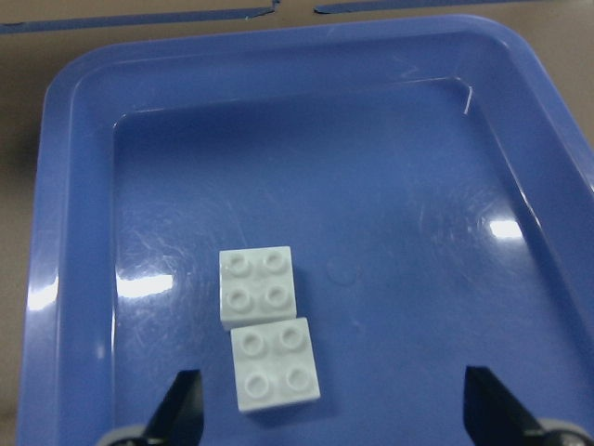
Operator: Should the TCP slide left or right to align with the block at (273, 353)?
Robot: Left, as far as I can tell.
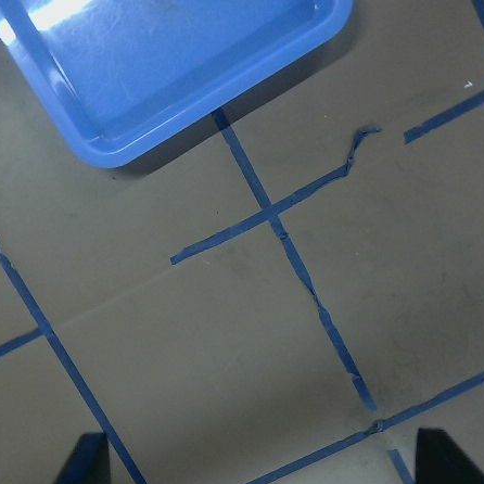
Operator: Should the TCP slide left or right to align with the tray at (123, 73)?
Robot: Left, as far as I can tell.
